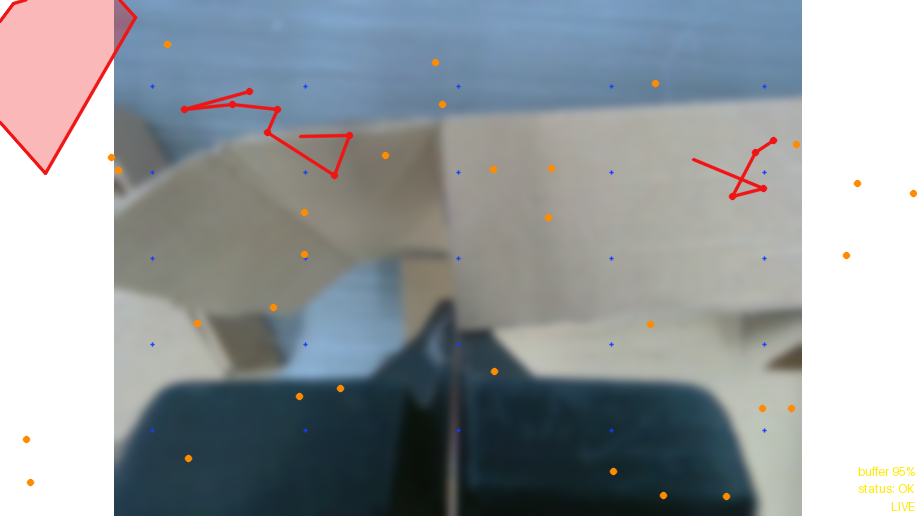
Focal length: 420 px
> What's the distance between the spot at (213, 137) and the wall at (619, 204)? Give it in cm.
28.5 centimeters
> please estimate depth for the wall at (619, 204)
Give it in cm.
11.2 centimeters
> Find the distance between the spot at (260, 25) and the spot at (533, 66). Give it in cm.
18.9 centimeters
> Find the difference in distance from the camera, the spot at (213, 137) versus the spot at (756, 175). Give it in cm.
17.5 centimeters
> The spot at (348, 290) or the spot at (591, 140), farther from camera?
The spot at (348, 290)
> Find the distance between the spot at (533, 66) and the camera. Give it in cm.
28.7 centimeters
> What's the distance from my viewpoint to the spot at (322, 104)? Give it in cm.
28.8 centimeters
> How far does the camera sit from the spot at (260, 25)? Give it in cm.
28.5 centimeters
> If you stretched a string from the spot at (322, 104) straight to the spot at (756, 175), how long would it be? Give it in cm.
26.1 centimeters
